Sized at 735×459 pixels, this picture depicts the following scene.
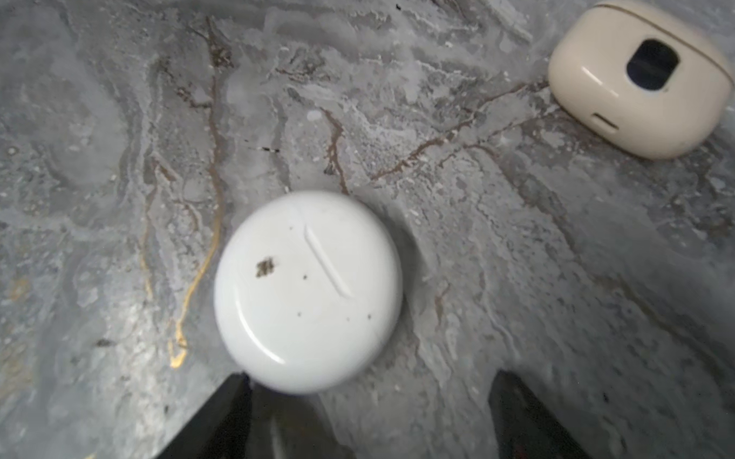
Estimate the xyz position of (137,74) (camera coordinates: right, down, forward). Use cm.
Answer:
(-8.5, -5.5, 13.1)

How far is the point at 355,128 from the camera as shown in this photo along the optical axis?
12.6cm

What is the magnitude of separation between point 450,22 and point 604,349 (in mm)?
120

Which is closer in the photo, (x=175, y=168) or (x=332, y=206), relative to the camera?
(x=332, y=206)

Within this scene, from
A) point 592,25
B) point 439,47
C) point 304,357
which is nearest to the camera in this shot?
point 304,357

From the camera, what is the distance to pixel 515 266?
0.375 feet

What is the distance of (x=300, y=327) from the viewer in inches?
3.58

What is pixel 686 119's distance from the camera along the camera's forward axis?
0.344ft

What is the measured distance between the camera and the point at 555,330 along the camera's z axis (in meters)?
0.110

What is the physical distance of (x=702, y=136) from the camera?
0.108 meters

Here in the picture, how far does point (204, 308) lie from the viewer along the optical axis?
0.357 feet

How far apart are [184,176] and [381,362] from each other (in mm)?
84

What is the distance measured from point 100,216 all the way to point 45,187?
22 mm

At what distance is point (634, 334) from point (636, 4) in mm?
101

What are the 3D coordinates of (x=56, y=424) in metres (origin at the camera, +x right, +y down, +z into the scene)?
(-0.081, 0.047, 0.102)

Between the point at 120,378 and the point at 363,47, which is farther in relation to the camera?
the point at 363,47

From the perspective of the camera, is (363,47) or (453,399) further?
(363,47)

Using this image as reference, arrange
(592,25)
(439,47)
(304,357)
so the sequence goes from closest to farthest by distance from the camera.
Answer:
(304,357) → (592,25) → (439,47)

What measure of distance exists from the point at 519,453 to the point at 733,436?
0.066m

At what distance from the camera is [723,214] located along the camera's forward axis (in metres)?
0.119

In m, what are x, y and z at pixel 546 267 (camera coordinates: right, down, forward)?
(0.056, 0.011, 0.114)

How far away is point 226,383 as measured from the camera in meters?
0.091

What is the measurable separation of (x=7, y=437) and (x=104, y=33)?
0.418ft
